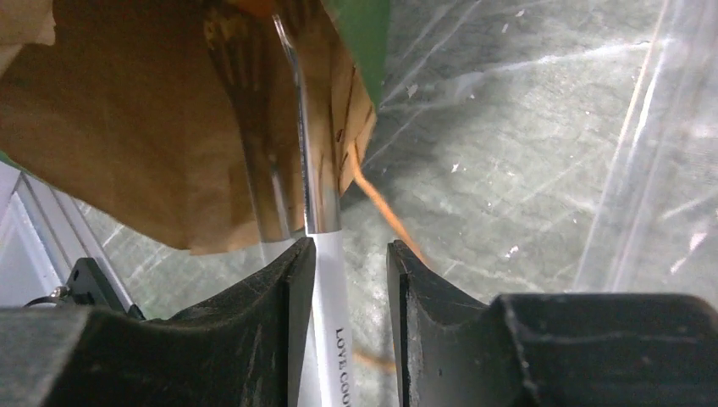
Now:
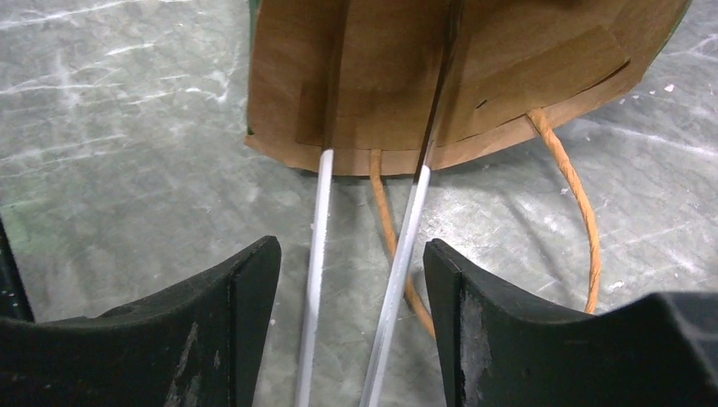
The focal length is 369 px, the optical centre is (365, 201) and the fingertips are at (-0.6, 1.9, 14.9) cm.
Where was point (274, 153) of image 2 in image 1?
[217, 249]
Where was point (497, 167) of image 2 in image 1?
[393, 167]
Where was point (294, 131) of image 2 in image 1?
[229, 218]
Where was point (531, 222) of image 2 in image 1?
[428, 212]
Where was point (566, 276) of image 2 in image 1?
[465, 256]
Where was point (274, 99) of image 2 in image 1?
[207, 201]
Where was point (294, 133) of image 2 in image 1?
[230, 220]
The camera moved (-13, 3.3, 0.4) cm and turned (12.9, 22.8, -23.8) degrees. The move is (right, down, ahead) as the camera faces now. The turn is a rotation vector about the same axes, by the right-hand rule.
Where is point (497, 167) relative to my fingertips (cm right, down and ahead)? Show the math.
In image 1: (393, 167)
Lens distortion: small
Corrected for the turn = (393, 167) rotated by (-12.9, -22.8, 23.8) degrees = (240, 233)
Disparity in x = 240 − 497 = -257 px
Pixels from centre = 240 − 365 = -125 px
Depth = (focal length × move right − pixels from centre × move ahead) ÷ disparity = (369 × (-13) − (-125) × 0.4) ÷ (-257) = (-4797 − (-50)) ÷ (-257) = -4747 ÷ (-257) = 18.5 cm
Right of the camera = (x − centre x) × depth ÷ focal length = (497 − 365) × 18.5 ÷ 369 = 6.6 cm
Down from the camera = (y − centre y) × depth ÷ focal length = (167 − 201) × 18.5 ÷ 369 = -1.7 cm
Offset = (right, down, depth) − fingertips = (6.6, -1.7, 18.5) − (-0.6, 1.9, 14.9) = (7.2, -3.6, 3.6) cm
Between the fingers? no
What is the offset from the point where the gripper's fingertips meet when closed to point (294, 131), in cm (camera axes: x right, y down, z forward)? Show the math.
In image 1: (229, 218)
Lens distortion: small
Corrected for the turn = (229, 218) rotated by (-12.9, -22.8, 23.8) degrees = (6, 207)
Disparity in x = 6 − 294 = -288 px
Pixels from centre = 6 − 365 = -359 px
Depth = (focal length × move right − pixels from centre × move ahead) ÷ disparity = (369 × (-13) − (-359) × 0.4) ÷ (-288) = (-4797 − (-143.6)) ÷ (-288) = -4653.4 ÷ (-288) = 16.2 cm
Right of the camera = (x − centre x) × depth ÷ focal length = (294 − 365) × 16.2 ÷ 369 = -3.1 cm
Down from the camera = (y − centre y) × depth ÷ focal length = (131 − 201) × 16.2 ÷ 369 = -3.1 cm
Offset = (right, down, depth) − fingertips = (-3.1, -3.1, 16.2) − (-0.6, 1.9, 14.9) = (-2.5, -5.0, 1.3) cm
Between the fingers? no
